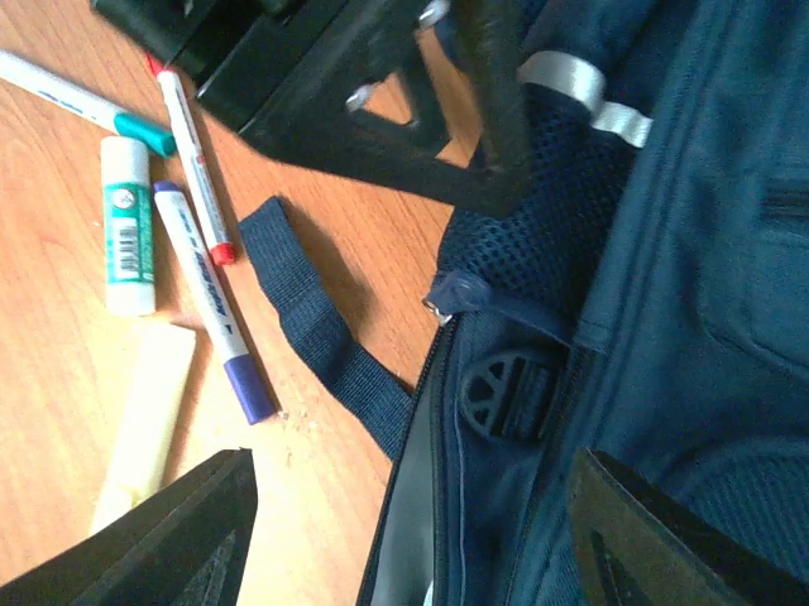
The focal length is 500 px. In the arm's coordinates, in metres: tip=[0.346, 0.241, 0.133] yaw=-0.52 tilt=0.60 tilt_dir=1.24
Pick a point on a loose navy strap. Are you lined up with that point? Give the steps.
Loose navy strap: pixel (317, 331)
Where the gripper would land if it went straight down: (434, 439)
Error right in the image ≈ -0.051 m
Error up in the image ≈ 0.037 m
Image right, in the arm's axes = (cos(yaw), sin(yaw)) = (cos(-0.52), sin(-0.52)) = (0.868, -0.497)
Image up, in the arm's axes = (-sin(yaw), cos(yaw)) = (0.497, 0.868)
Move = error right × image right + error up × image up = -0.051 × (0.868, -0.497) + 0.037 × (0.497, 0.868) = (-0.026, 0.057) m
Target = tip + move = (0.346, 0.241) + (-0.026, 0.057) = (0.320, 0.298) m
Distance to move = √((-0.026)² + 0.057²) = 0.063 m
Lined up (within 0.02 m)? 0.063 ≥ 0.02, so no
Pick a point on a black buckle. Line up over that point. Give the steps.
Black buckle: pixel (499, 385)
Where the gripper would land if it went straight down: (434, 439)
Error right in the image ≈ 0.019 m
Error up in the image ≈ 0.017 m
Image right, in the arm's axes = (cos(yaw), sin(yaw)) = (cos(-0.52), sin(-0.52)) = (0.868, -0.497)
Image up, in the arm's axes = (-sin(yaw), cos(yaw)) = (0.497, 0.868)
Move = error right × image right + error up × image up = 0.019 × (0.868, -0.497) + 0.017 × (0.497, 0.868) = (0.025, 0.005) m
Target = tip + move = (0.346, 0.241) + (0.025, 0.005) = (0.371, 0.246) m
Distance to move = √(0.025² + 0.005²) = 0.025 m
Lined up before the move (within 0.02 m)? 0.025 ≥ 0.02, so no
